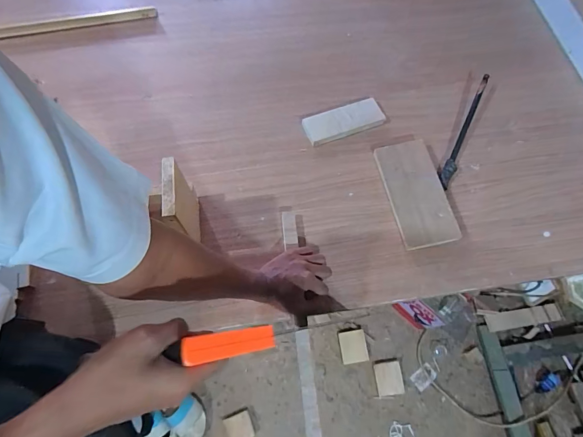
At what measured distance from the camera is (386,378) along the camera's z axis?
1.22 m

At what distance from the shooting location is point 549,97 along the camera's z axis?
782 millimetres

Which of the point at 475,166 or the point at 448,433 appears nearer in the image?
the point at 475,166

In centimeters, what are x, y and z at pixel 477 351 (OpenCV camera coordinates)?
(65.2, 46.8, 125.4)

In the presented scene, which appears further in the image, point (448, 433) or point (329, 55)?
point (448, 433)

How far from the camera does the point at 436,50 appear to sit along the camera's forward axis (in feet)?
2.71

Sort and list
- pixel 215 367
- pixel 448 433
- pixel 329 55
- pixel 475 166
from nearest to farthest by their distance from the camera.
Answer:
pixel 215 367 → pixel 475 166 → pixel 329 55 → pixel 448 433

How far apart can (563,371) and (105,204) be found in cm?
152.3

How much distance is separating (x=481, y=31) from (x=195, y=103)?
701 mm

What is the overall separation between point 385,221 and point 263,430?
35.08 inches

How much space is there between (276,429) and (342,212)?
872mm

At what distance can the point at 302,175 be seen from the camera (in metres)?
0.68

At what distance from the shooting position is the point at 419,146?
27.20 inches

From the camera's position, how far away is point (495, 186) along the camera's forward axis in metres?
0.69

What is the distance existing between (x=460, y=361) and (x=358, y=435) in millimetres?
435

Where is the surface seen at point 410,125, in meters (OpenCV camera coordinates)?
(0.246, -0.192, 0.737)

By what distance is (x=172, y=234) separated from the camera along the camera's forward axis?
345mm

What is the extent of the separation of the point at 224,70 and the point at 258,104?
0.374ft

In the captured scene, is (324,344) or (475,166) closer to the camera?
(475,166)

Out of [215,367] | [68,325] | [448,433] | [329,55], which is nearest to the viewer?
[215,367]

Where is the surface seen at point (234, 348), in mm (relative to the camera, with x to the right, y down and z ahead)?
(-52, 119, 321)

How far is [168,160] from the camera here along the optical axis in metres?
0.49

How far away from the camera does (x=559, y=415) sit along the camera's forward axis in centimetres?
117.7
